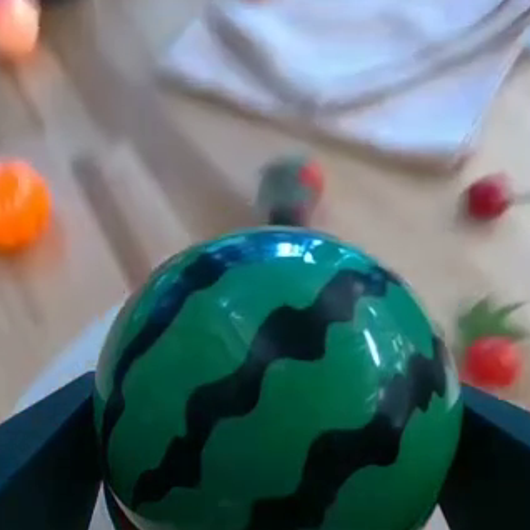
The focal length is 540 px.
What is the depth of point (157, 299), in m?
0.078
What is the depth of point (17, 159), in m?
0.363
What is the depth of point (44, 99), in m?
0.397
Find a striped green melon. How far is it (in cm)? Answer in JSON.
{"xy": [277, 405], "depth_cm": 6.7}
